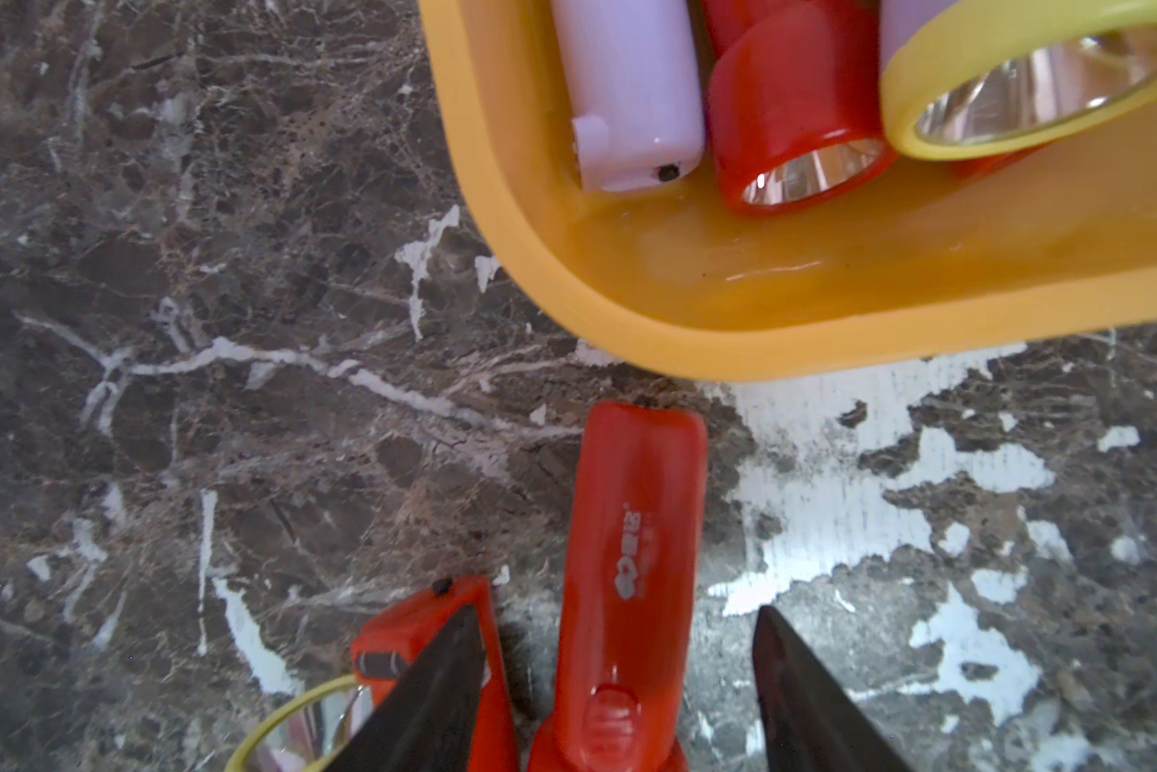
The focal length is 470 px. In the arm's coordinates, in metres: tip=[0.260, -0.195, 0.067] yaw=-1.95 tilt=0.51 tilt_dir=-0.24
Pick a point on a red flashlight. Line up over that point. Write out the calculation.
Red flashlight: at (634, 528)
Spot straight below the gripper: (622, 588)
Error right in the image: about 0.003 m
Error up in the image: about 0.013 m
Image right, in the arm's axes = (cos(yaw), sin(yaw)) = (cos(-1.95), sin(-1.95)) = (-0.370, -0.929)
Image up, in the arm's axes = (-sin(yaw), cos(yaw)) = (0.929, -0.370)
Move = error right * image right + error up * image up = 0.003 * (-0.370, -0.929) + 0.013 * (0.929, -0.370) = (0.011, -0.008) m
Target = tip + move = (0.260, -0.195) + (0.011, -0.008) = (0.271, -0.203) m
Length of the move = sqrt(0.011^2 + (-0.008)^2) = 0.014 m
Lined up before moving (within 0.02 m)? 0.014 < 0.02, so yes
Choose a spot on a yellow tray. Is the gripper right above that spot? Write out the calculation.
Yellow tray: at (684, 352)
Spot straight below the gripper: (622, 588)
Error right in the image: about 0.013 m
Error up in the image: about 0.051 m
Image right, in the arm's axes = (cos(yaw), sin(yaw)) = (cos(-1.95), sin(-1.95)) = (-0.370, -0.929)
Image up, in the arm's axes = (-sin(yaw), cos(yaw)) = (0.929, -0.370)
Move = error right * image right + error up * image up = 0.013 * (-0.370, -0.929) + 0.051 * (0.929, -0.370) = (0.043, -0.031) m
Target = tip + move = (0.260, -0.195) + (0.043, -0.031) = (0.303, -0.226) m
Length of the move = sqrt(0.043^2 + (-0.031)^2) = 0.053 m
Lined up (within 0.02 m)? 0.053 >= 0.02, so no
